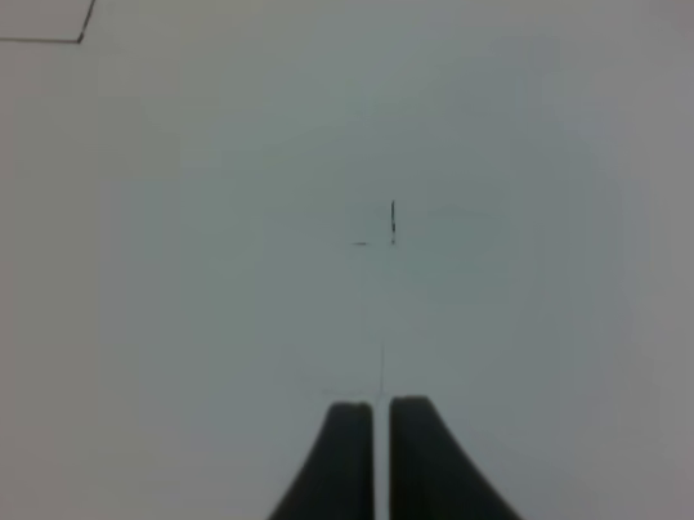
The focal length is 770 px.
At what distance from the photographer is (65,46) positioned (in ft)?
1.645

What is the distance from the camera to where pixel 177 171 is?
1.470 feet

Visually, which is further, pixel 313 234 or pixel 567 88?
pixel 567 88

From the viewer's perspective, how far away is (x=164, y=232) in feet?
1.392

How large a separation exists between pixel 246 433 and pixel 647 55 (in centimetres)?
35.9

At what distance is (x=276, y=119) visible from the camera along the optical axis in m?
0.474

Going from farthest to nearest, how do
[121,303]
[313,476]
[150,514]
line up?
[121,303] > [150,514] > [313,476]

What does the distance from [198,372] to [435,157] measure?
19.0 cm

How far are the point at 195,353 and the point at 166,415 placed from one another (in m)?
0.034

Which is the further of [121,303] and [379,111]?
[379,111]

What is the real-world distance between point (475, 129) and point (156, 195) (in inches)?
7.69

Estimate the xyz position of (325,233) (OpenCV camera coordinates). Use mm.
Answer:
(-12, -15, 428)

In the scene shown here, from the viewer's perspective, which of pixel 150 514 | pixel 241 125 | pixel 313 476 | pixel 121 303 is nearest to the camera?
pixel 313 476

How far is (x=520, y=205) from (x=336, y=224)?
4.18 inches

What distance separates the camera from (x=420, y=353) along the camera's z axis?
0.389m

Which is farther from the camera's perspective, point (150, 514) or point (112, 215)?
point (112, 215)

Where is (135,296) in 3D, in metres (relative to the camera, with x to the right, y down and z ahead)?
(-0.109, 0.019, 0.401)

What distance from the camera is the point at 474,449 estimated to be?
0.362 metres

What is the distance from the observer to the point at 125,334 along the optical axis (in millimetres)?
389

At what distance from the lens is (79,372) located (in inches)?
14.82

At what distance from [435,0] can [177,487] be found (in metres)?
0.369

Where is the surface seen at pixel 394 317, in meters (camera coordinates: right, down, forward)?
(0.025, 0.030, 0.400)

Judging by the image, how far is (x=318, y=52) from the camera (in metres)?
0.510
